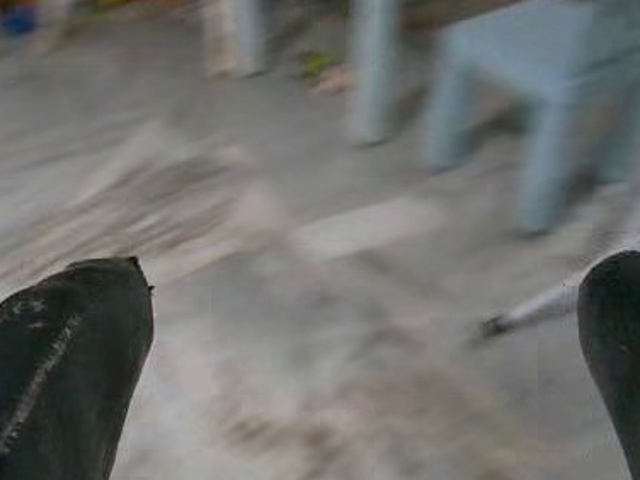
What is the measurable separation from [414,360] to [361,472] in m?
0.201

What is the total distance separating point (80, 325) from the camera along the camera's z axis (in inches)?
2.99

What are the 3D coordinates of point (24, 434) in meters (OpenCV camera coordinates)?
(-0.026, 0.017, 0.062)

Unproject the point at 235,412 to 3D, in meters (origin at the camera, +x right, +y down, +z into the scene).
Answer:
(-0.119, 0.245, 0.978)

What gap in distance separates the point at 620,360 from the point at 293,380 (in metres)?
0.948

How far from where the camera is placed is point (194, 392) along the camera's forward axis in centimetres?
100.4

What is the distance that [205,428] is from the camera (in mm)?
961

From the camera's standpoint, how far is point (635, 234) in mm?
1007

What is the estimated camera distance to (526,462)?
0.912m

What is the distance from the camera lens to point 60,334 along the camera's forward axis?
73 mm

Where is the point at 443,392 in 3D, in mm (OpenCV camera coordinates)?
(177, 220, 994)

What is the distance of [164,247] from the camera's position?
4.062 ft

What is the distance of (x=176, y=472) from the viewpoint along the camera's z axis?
914mm

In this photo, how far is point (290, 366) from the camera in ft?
3.394

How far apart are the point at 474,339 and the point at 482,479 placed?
23.5cm
